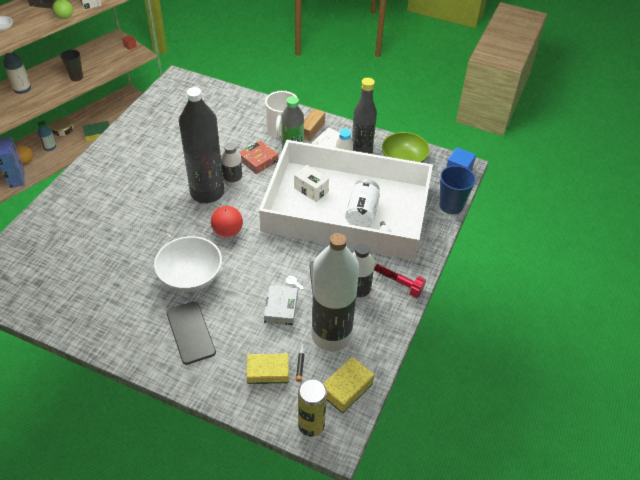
[request] Report the depth value at the box at (311, 183). I need it in m.
[reply] 1.76
[request] Report the depth value at the cup at (453, 196). I need it in m.
[reply] 1.72
[request] Report the depth value at the bolt at (403, 280). I need it in m.
[reply] 1.59
[request] Report the depth value at the bottle at (231, 165). I need it in m.
[reply] 1.77
[request] Report the depth value at the surface at (163, 160). I need it in m.
[reply] 1.88
[request] Report the depth value at the surface at (248, 162). I need it in m.
[reply] 1.85
